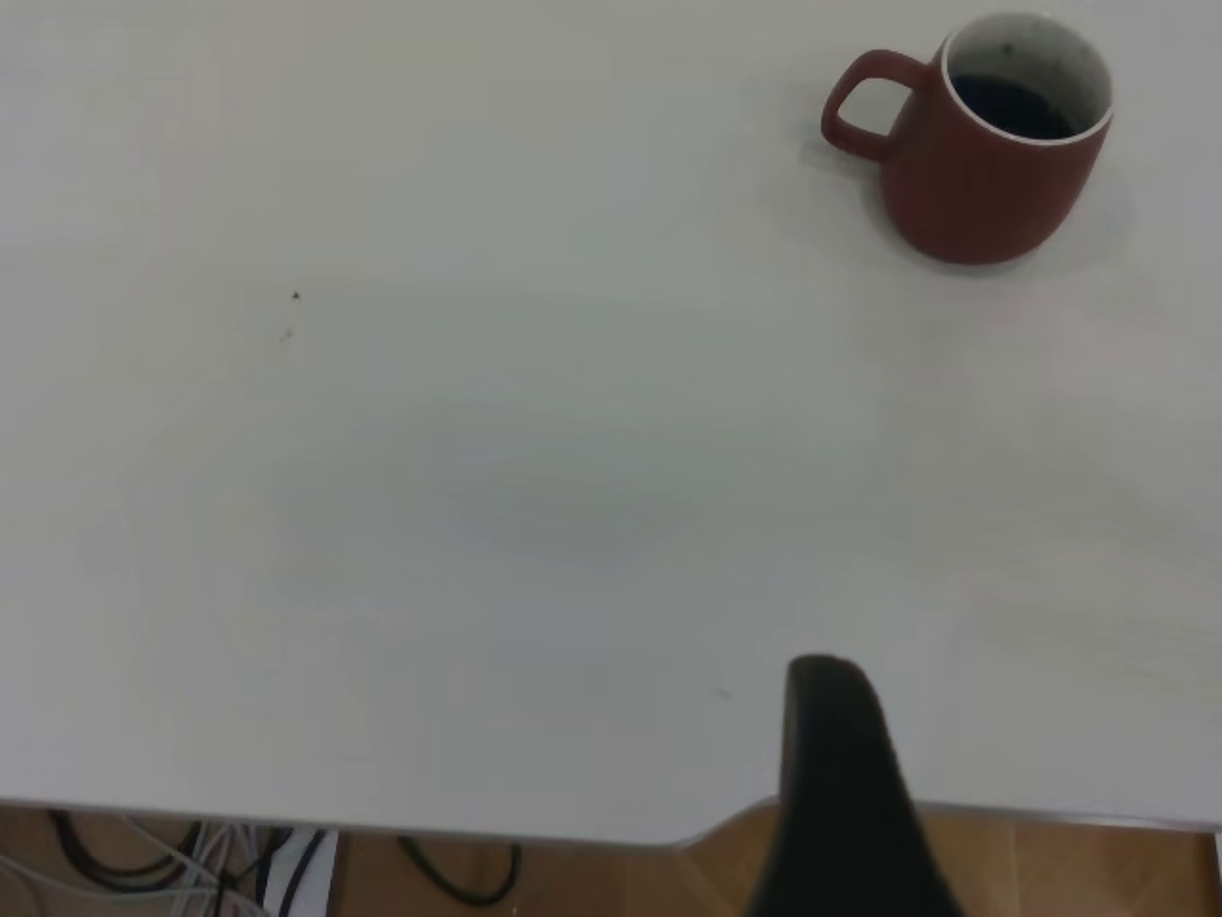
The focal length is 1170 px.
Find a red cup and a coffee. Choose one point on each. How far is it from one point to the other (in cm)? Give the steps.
Red cup: at (978, 191), depth ≈ 52.4 cm
Coffee: at (1016, 109), depth ≈ 55.3 cm
Offset across the image ≈ 5.2 cm
Depth offset = 55.3 - 52.4 = 2.9 cm
Straight-line distance = √(offset across the image² + depth offset²) = √(5.2² + 2.9²) = 6.0 cm
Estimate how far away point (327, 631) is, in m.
0.480
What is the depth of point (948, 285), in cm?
57.0
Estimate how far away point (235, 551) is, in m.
0.492
